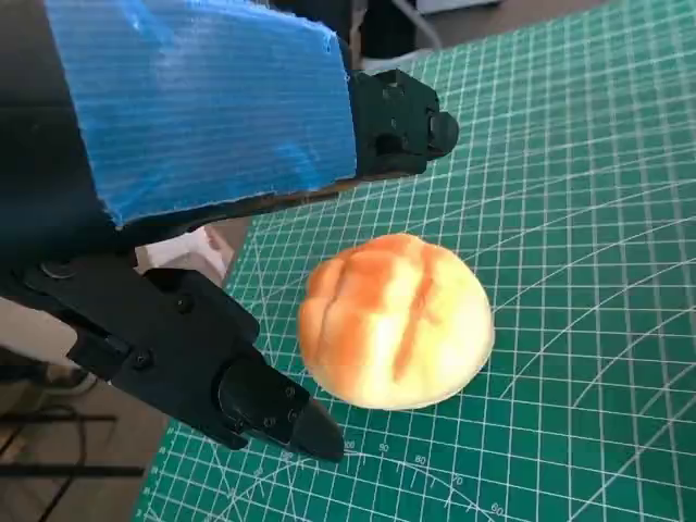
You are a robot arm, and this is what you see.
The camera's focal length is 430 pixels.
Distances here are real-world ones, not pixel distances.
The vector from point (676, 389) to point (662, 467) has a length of 1.0 inches.
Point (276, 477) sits 7.4 inches from the camera.
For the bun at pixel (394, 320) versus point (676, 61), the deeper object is point (676, 61).
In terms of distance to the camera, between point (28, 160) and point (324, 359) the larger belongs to point (324, 359).
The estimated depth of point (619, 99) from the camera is 8.2 inches.
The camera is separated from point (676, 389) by 5.5 inches.
